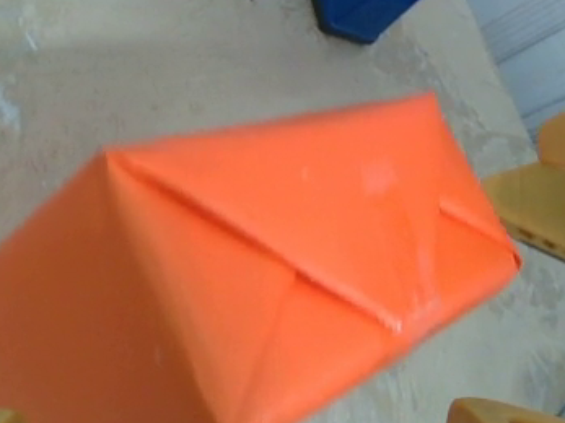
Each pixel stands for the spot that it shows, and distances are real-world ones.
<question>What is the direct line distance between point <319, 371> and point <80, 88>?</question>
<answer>0.224 m</answer>
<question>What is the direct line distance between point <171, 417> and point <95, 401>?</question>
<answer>0.028 m</answer>
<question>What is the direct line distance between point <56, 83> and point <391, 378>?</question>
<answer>0.267 m</answer>
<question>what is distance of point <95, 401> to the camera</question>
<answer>0.148 m</answer>
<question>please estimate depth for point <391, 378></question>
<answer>0.408 m</answer>
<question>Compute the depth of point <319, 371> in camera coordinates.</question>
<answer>0.147 m</answer>
